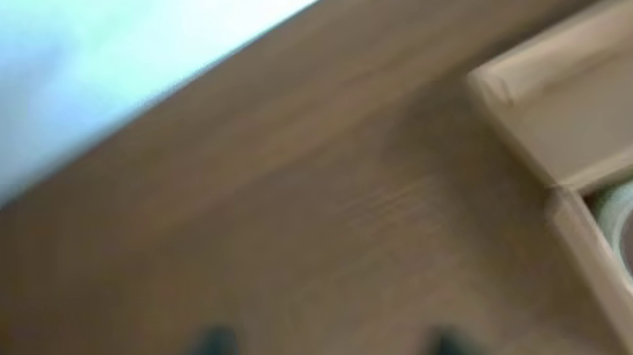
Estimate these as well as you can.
Input: How much distance separates the camera from the spot at 270,288? Report lengths in centimetres.
Output: It's about 49.2 cm away.
Input: Do you think the spot at 562,18 or the spot at 70,346 is closer to the camera?
Output: the spot at 562,18
Input: what depth is the spot at 226,336 at
Report lengths in centimetres.
Output: That's 49.3 cm.
Input: From the camera, how far is the spot at 49,331? Report lengths in centimetres.
Output: The depth is 55.9 cm.
Input: Looking at this photo, what's the depth of the spot at 483,37? Report lengths in centimetres.
Output: The depth is 48.7 cm.
